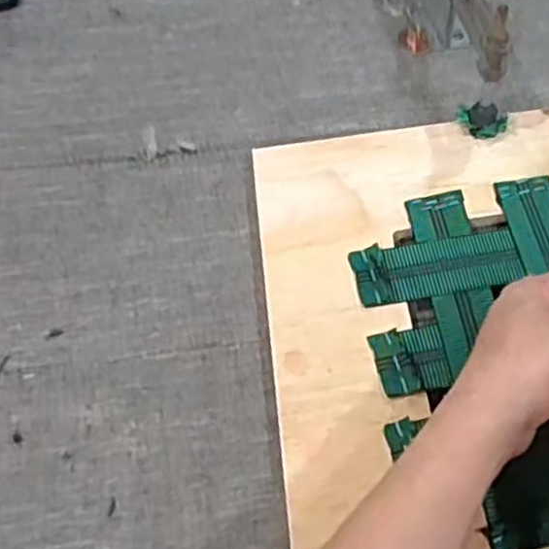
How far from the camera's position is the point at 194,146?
64.0 cm

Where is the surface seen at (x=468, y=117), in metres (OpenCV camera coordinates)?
(0.161, -0.130, 0.610)

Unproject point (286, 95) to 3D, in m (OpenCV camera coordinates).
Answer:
(0.010, -0.158, 0.665)

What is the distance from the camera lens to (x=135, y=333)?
1.856 ft

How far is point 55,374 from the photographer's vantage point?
1.826ft

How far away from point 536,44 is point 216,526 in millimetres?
491

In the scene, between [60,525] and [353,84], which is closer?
[60,525]

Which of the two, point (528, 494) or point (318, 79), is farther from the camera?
point (318, 79)

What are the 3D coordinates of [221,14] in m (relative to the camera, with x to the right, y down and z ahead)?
(-0.053, -0.252, 0.722)

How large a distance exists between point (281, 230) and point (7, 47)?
33.3 centimetres

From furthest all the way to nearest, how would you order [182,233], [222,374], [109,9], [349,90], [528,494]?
[109,9], [349,90], [182,233], [222,374], [528,494]

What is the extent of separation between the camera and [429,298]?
0.548 meters

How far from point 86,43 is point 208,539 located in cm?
45.6

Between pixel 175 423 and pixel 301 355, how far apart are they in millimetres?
93

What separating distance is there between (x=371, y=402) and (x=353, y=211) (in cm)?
15.1

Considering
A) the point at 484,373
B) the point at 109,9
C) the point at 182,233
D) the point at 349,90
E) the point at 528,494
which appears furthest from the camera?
the point at 109,9

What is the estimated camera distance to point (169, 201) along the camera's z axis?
2.027ft

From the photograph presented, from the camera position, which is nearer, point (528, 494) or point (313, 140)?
point (528, 494)

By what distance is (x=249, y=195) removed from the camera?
0.616m

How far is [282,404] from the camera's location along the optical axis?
51.7cm

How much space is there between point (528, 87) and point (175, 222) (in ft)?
1.093

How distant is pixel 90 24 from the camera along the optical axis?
0.726 m

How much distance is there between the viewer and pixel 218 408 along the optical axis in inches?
21.03
